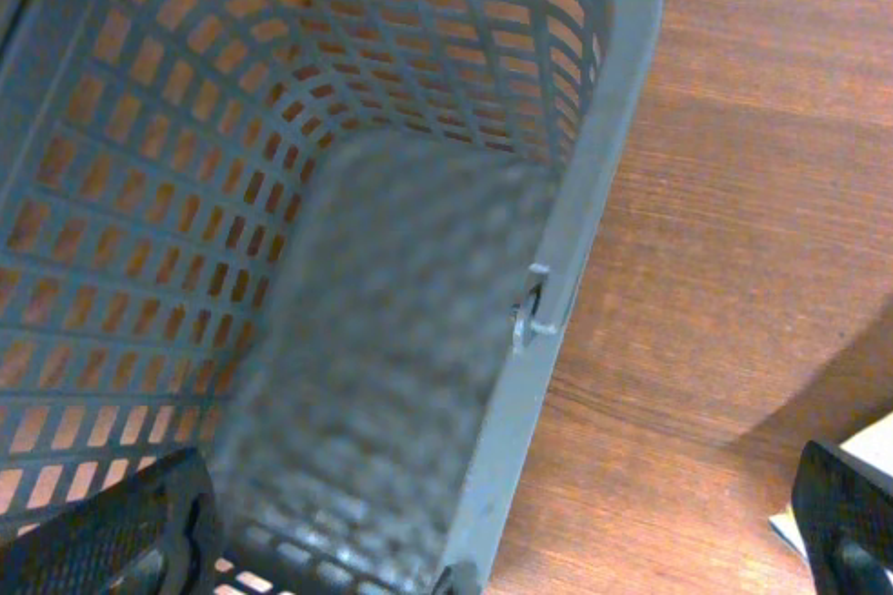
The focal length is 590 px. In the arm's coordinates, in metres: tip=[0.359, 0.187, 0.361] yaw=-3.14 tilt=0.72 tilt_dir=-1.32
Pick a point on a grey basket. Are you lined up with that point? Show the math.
Grey basket: at (277, 133)
Where the gripper would land if lowered vertically: (608, 427)
Gap right in the picture: about -0.243 m
Gap up in the picture: about 0.219 m
Picture right, in the arm's axes = (cos(yaw), sin(yaw)) = (cos(-3.14), sin(-3.14)) = (-1.000, -0.002)
Picture up, in the arm's axes = (-sin(yaw), cos(yaw)) = (0.002, -1.000)
Move = gap right * picture right + gap up * picture up = -0.243 * (-1.000, -0.002) + 0.219 * (0.002, -1.000) = (0.243, -0.219) m
New position = tip + move = (0.359, 0.187) + (0.243, -0.219) = (0.602, -0.032) m
Distance to move = sqrt(0.243^2 + (-0.219)^2) = 0.327 m
Lined up (within 0.02 m)? 0.327 >= 0.02, so no
